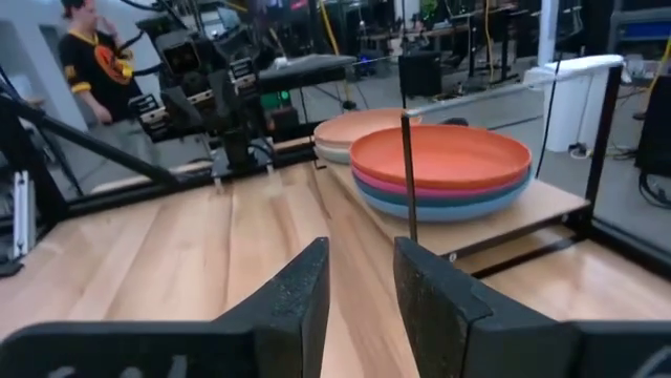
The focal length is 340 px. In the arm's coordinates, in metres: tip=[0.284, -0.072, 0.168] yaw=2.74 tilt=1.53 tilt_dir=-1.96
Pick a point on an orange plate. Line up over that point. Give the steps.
Orange plate: at (467, 158)
Going straight down, the gripper lands: below the image
Gap right in the image: about 0.142 m
Gap up in the image: about 0.320 m
Image right, in the arm's axes = (cos(yaw), sin(yaw)) = (cos(2.74), sin(2.74)) = (-0.920, 0.391)
Image up, in the arm's axes = (-sin(yaw), cos(yaw)) = (-0.391, -0.920)
Move = gap right * image right + gap up * image up = 0.142 * (-0.920, 0.391) + 0.320 * (-0.391, -0.920) = (-0.256, -0.239) m
Goal = tip + move = (0.284, -0.072) + (-0.256, -0.239) = (0.028, -0.311) m
Distance to move = sqrt((-0.256)^2 + (-0.239)^2) = 0.350 m
Lined up to begin with (within 0.02 m)? 0.350 >= 0.02, so no
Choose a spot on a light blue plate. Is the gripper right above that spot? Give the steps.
Light blue plate: at (455, 213)
Going straight down, the gripper lands: below the image
Gap right in the image: about 0.089 m
Gap up in the image: about 0.197 m
Image right, in the arm's axes = (cos(yaw), sin(yaw)) = (cos(2.74), sin(2.74)) = (-0.920, 0.391)
Image up, in the arm's axes = (-sin(yaw), cos(yaw)) = (-0.391, -0.920)
Move = gap right * image right + gap up * image up = 0.089 * (-0.920, 0.391) + 0.197 * (-0.391, -0.920) = (-0.159, -0.146) m
Goal = tip + move = (0.284, -0.072) + (-0.159, -0.146) = (0.125, -0.218) m
Distance to move = sqrt((-0.159)^2 + (-0.146)^2) = 0.216 m
Lined up (within 0.02 m)? 0.216 >= 0.02, so no
